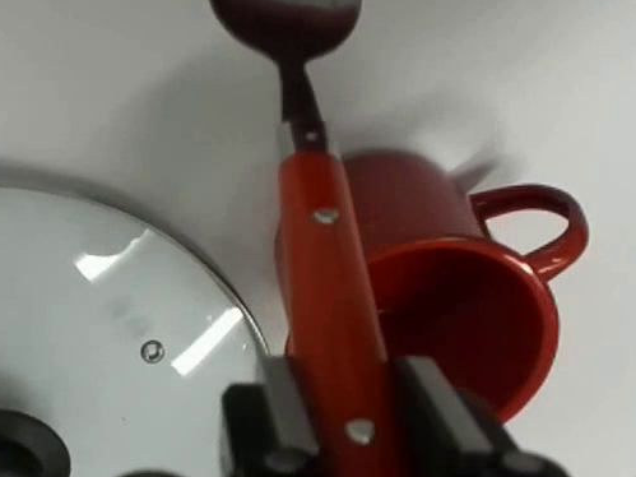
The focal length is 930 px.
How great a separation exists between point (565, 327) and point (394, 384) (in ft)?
0.90

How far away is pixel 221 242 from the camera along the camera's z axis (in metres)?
0.38

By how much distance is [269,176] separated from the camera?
1.209ft

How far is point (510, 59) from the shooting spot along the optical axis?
363mm

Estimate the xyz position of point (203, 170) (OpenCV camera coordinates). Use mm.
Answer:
(-45, -26, 363)

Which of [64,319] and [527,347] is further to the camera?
[64,319]

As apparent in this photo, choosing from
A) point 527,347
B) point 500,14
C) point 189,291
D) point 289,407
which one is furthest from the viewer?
point 189,291

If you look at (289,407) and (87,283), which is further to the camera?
(87,283)

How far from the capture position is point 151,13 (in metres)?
0.33

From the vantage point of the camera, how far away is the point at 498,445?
14.1 centimetres

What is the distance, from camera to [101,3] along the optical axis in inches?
12.88

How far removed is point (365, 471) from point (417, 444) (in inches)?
0.51

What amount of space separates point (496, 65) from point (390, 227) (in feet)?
0.34

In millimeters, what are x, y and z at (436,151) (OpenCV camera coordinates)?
(44, -33, 375)

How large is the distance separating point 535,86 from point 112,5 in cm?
15.8

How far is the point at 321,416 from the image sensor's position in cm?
15.4

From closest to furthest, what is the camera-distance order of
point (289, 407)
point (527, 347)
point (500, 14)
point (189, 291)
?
1. point (289, 407)
2. point (527, 347)
3. point (500, 14)
4. point (189, 291)

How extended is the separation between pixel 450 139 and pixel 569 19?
0.06 m

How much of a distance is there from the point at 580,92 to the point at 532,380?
0.424 feet

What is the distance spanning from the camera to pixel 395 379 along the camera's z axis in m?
0.17

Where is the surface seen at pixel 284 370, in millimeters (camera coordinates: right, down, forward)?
(-6, 23, 160)

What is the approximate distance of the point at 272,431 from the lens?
0.459 feet
